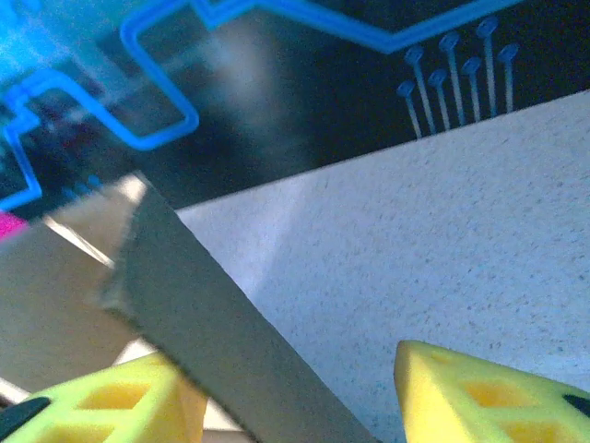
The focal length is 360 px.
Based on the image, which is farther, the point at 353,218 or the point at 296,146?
the point at 296,146

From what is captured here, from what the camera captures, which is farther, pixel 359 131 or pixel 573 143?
pixel 359 131

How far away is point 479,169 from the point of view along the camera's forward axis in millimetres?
427

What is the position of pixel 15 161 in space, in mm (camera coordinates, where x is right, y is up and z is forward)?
(-462, 104, 586)

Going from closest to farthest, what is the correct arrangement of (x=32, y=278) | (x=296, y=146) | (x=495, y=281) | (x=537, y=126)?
(x=32, y=278), (x=495, y=281), (x=537, y=126), (x=296, y=146)

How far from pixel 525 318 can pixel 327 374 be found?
199 mm

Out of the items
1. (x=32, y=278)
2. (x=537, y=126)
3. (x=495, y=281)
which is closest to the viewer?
(x=32, y=278)

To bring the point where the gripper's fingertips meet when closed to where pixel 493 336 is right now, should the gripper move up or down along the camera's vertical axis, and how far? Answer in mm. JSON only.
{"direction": "down", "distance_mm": 68}

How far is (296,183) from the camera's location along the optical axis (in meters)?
0.560

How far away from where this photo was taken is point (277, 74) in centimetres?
42.7

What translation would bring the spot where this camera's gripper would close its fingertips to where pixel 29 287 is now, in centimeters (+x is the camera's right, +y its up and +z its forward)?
(-9.1, 1.4, 2.7)

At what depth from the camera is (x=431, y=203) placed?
43.3 centimetres

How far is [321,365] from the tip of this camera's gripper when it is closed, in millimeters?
324

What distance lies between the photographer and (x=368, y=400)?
13.90 inches

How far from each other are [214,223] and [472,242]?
0.391 meters

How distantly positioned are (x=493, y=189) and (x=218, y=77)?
1.139 feet

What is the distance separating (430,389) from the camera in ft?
0.230

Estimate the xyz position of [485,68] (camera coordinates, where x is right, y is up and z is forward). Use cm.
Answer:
(21.3, 17.6, 40.3)

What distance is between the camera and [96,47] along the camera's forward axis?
413 mm

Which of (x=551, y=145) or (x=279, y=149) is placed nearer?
(x=551, y=145)

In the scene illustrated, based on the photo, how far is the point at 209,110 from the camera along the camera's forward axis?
477mm

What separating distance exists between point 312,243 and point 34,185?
0.517 m

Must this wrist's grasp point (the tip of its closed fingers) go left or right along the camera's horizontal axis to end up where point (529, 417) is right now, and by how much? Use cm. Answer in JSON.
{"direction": "right", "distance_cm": 3.6}

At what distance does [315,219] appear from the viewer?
504 mm

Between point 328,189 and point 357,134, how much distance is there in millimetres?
87

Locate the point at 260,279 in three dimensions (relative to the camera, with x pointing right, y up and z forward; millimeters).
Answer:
(-49, -74, 495)

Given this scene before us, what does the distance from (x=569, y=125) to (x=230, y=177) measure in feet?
1.486
